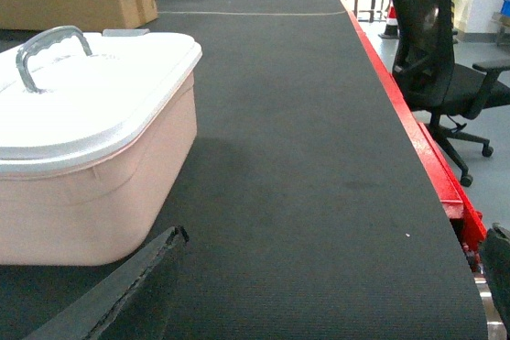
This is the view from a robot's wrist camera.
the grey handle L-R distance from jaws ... 267 mm left.
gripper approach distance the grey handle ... 313 mm.
